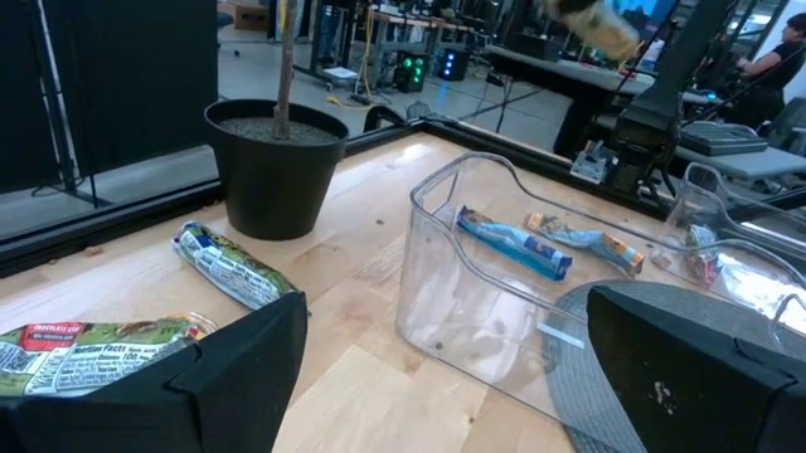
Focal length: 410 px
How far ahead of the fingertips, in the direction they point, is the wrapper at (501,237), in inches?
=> 12.5 inches.
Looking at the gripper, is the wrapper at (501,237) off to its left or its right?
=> Right.
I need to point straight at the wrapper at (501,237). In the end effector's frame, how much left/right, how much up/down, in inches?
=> Right: 3.6 inches and down: 4.0 inches.
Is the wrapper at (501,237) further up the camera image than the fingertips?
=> Yes.
